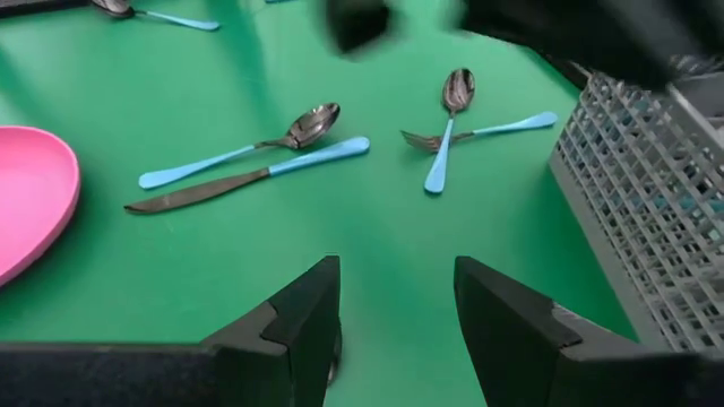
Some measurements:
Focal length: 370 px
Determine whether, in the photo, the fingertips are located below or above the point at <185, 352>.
above
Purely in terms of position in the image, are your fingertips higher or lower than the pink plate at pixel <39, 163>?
lower
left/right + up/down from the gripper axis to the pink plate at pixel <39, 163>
31.6 centimetres left, then 2.8 centimetres down
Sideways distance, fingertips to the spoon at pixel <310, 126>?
6.3 centimetres left
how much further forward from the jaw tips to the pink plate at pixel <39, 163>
23.6 centimetres
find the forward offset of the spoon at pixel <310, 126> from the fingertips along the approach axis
26.7 centimetres
